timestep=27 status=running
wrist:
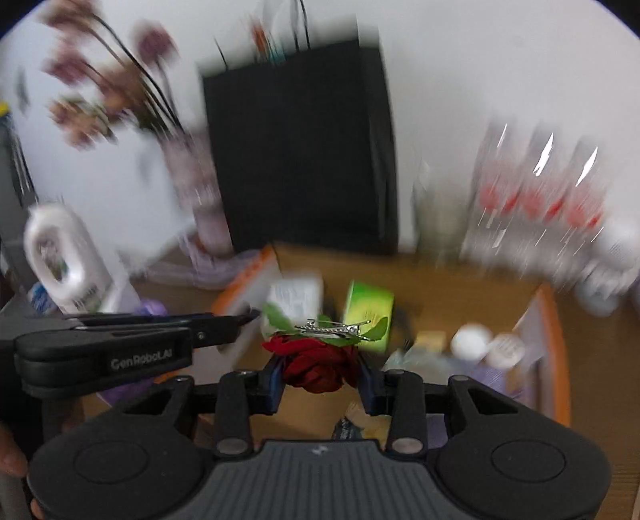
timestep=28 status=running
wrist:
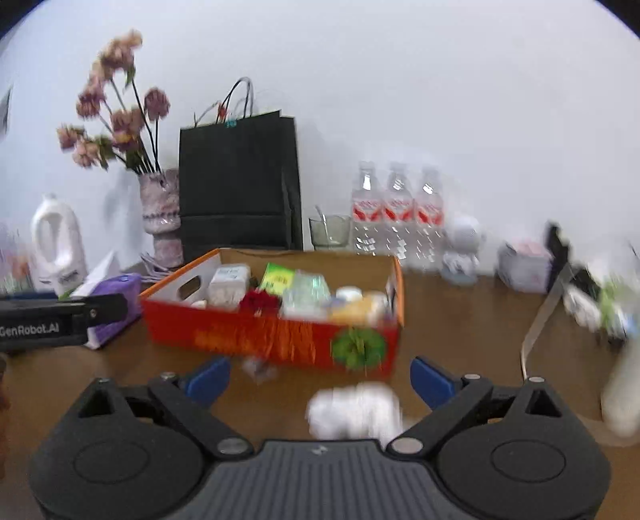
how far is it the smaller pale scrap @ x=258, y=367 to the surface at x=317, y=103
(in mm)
approximately 532 millimetres
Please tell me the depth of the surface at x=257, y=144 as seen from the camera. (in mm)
approximately 504 millimetres
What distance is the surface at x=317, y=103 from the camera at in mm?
approximately 542 millimetres
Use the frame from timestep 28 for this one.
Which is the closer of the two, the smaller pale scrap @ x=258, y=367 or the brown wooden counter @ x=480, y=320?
the smaller pale scrap
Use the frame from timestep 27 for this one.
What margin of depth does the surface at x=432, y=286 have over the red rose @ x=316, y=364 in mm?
approximately 182 millimetres
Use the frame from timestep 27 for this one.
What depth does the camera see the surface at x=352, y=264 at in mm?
approximately 338 millimetres
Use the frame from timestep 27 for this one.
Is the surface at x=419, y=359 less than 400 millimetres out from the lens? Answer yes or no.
yes
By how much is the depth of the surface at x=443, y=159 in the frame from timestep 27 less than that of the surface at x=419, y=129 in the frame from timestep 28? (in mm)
155 millimetres
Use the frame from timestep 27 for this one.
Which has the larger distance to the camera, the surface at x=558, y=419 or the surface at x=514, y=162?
the surface at x=514, y=162
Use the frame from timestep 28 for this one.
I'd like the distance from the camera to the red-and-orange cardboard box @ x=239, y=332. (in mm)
approximately 319 millimetres
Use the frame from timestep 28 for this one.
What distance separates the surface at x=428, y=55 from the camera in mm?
approximately 443 millimetres
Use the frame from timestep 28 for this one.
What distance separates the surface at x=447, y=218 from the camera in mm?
approximately 549 millimetres
